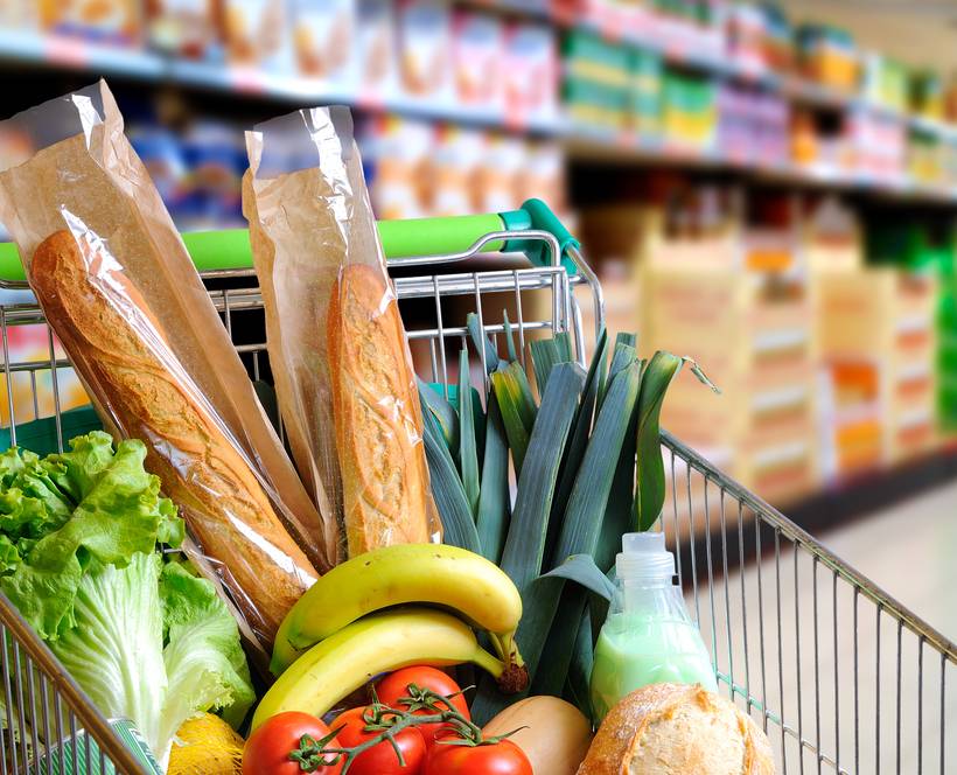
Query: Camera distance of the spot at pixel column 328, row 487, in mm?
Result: Approximately 1453 millimeters.
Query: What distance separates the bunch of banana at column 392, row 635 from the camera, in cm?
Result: I'd estimate 131.6 centimeters.
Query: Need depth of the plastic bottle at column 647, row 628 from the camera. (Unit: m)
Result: 1.316 meters from the camera.
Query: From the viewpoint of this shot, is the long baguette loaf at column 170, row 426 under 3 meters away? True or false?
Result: true
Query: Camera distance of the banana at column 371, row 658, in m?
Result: Its depth is about 1.301 meters.
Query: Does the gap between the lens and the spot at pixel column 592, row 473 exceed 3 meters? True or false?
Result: false
